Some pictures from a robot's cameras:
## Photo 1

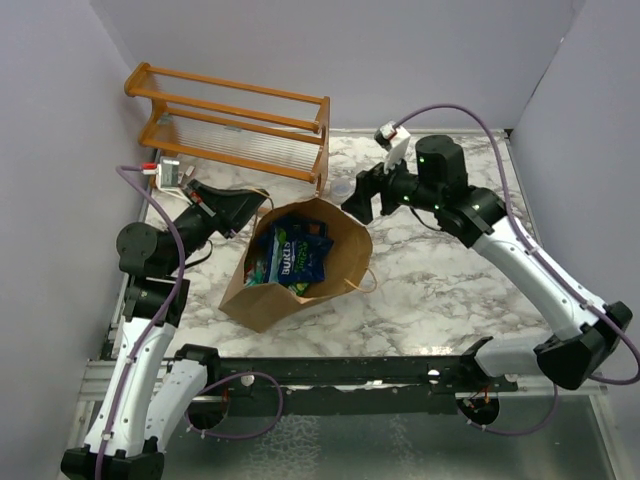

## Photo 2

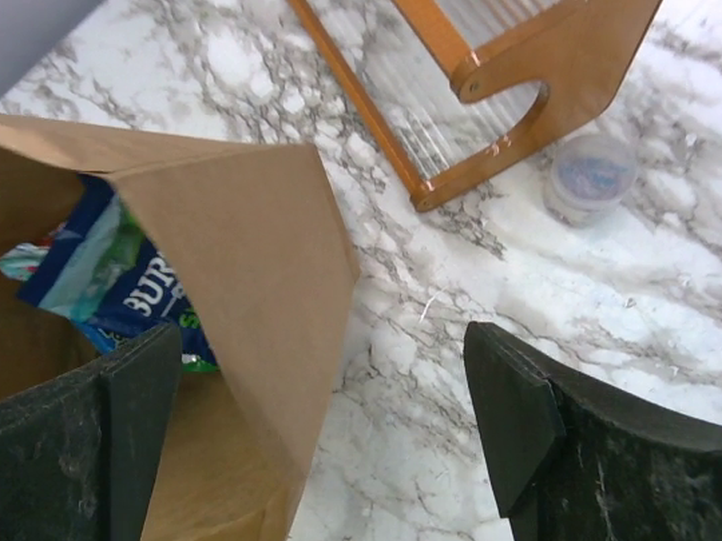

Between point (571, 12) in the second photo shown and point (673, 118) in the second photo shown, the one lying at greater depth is point (673, 118) in the second photo shown.
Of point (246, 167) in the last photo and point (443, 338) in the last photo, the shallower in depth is point (246, 167) in the last photo.
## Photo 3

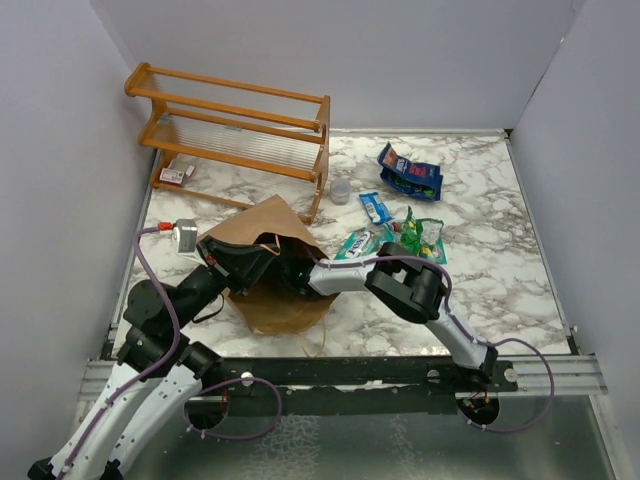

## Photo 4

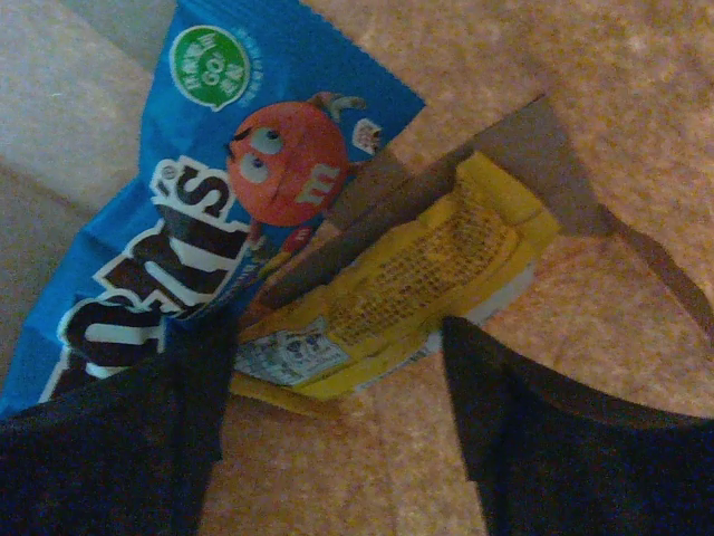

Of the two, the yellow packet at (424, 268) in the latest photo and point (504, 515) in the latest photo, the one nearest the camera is point (504, 515) in the latest photo.
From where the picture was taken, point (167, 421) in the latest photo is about nine centimetres away.
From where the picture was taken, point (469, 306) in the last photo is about fourteen centimetres away.
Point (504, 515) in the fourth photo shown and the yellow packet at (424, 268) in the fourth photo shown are seven centimetres apart.
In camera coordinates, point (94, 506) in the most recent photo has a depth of seven centimetres.
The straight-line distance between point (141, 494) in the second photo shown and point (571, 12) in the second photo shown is thirty-one centimetres.
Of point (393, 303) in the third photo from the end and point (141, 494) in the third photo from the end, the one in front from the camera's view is point (141, 494) in the third photo from the end.
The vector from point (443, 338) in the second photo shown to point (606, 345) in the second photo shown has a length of thirteen centimetres.
